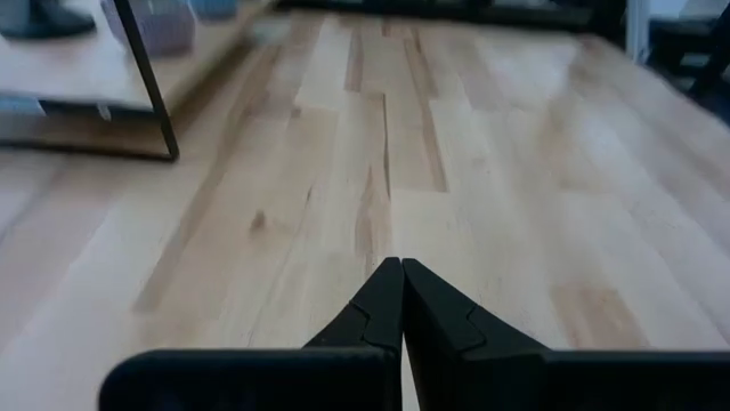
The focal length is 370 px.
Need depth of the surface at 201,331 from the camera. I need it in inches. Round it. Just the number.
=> 7
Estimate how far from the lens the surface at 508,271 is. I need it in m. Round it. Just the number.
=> 0.22
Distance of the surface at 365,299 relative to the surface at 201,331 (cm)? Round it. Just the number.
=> 13
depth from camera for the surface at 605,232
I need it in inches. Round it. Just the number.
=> 10
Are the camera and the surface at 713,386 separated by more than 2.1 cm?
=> Yes.
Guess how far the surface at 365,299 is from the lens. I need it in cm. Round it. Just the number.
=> 8
